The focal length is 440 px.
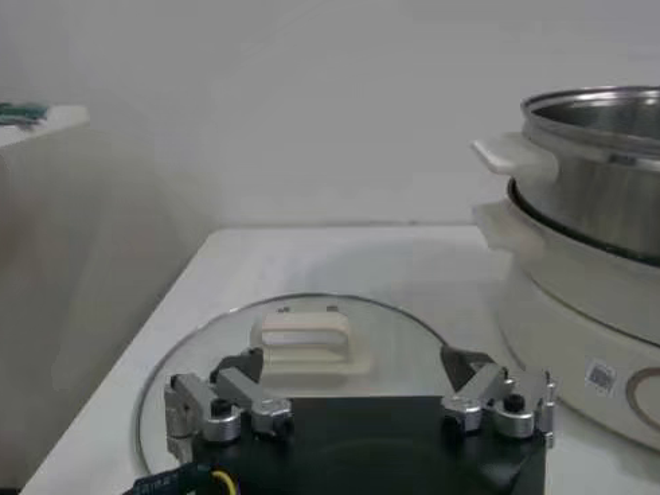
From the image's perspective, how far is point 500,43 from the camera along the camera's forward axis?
0.587 metres

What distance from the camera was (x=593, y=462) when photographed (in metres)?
0.310

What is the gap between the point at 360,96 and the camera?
62.8cm

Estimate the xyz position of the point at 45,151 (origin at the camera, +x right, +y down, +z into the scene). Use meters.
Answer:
(-0.452, -0.152, 0.696)

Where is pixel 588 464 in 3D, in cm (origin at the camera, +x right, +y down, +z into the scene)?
(18.3, 15.3, 30.8)

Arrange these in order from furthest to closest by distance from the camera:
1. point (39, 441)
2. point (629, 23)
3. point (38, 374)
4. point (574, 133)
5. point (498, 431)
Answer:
point (39, 441) → point (38, 374) → point (629, 23) → point (574, 133) → point (498, 431)

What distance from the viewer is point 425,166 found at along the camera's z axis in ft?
2.174

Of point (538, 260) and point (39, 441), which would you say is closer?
point (538, 260)

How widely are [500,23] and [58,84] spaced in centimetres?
63.4

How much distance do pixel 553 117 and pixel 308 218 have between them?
39.0 cm

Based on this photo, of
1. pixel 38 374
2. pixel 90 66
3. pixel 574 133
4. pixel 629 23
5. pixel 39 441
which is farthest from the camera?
pixel 39 441

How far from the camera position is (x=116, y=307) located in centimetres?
80.7

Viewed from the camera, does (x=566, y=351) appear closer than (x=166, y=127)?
Yes

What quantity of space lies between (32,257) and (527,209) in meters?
0.808

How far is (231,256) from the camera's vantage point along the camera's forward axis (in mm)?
632

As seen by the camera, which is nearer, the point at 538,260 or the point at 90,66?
the point at 538,260

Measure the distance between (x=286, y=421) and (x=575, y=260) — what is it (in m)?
0.242

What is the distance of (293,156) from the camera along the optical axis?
67.1 cm

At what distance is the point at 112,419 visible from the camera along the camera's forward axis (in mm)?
369

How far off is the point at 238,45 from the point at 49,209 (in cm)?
42.5

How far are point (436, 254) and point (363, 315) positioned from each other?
0.183 metres

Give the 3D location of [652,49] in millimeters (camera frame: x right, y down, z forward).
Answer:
(425, -261, 577)

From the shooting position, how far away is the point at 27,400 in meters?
0.922
